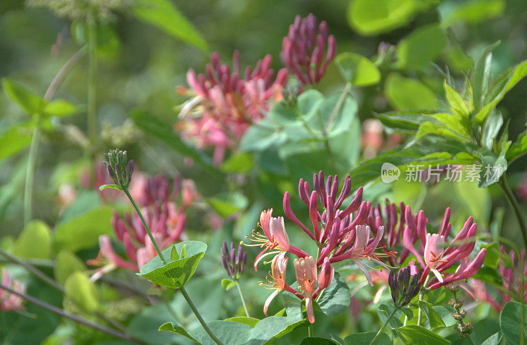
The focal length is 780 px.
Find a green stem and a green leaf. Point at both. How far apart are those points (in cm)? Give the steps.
Green stem: at (91, 87), depth ≈ 55.8 cm
Green leaf: at (168, 137), depth ≈ 52.1 cm
Offset in the image plane ≈ 7.0 cm
Depth offset = 55.8 - 52.1 = 3.7 cm
Straight-line distance = √(offset in the image plane² + depth offset²) = √(7.0² + 3.7²) = 7.9 cm
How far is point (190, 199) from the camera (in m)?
0.53
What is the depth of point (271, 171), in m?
0.52
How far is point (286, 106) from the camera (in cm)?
46.6
